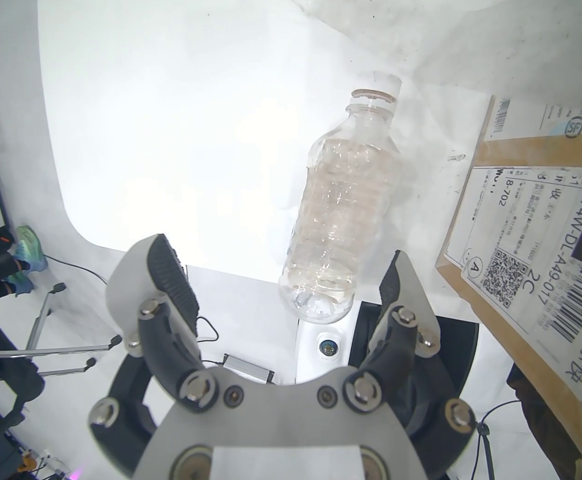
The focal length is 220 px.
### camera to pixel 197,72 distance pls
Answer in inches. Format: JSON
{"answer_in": 7.3}

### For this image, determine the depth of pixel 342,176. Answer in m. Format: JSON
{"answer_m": 0.144}

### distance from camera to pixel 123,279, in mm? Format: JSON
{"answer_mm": 79}

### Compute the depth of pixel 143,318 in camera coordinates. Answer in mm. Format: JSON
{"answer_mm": 70}

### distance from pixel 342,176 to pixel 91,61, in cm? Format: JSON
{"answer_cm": 28.1}

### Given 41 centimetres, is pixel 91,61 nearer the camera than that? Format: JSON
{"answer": true}

